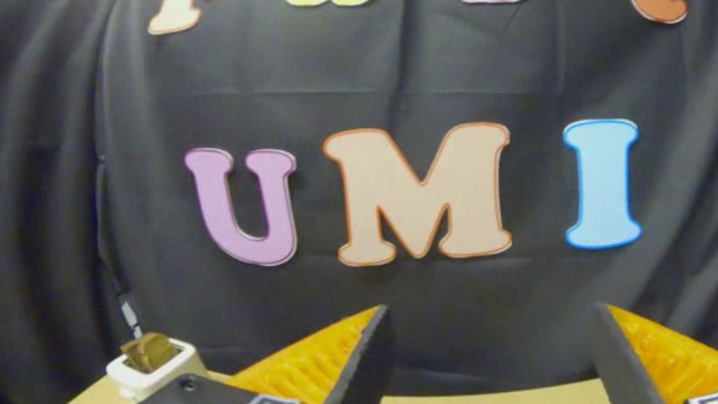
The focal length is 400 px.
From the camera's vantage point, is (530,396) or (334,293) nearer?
(530,396)

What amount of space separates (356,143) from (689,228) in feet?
2.490

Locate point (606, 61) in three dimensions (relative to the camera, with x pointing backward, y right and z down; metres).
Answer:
(-0.652, 0.494, -0.336)

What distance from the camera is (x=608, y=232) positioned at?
27.79 inches

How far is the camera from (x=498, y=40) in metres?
0.707

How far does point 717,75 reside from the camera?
0.556 metres

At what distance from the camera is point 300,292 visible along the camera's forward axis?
35.42 inches

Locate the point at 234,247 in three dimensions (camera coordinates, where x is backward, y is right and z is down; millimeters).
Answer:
(-924, -307, 127)

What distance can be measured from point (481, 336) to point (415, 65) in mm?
683

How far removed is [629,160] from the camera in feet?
2.207

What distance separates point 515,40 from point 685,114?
0.427 m

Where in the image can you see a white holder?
[149,368]

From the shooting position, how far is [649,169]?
0.661 metres

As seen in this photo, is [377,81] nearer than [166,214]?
Yes

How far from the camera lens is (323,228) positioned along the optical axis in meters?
0.856

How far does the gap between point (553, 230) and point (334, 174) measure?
0.470 metres

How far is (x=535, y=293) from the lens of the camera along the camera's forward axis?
76.2 cm
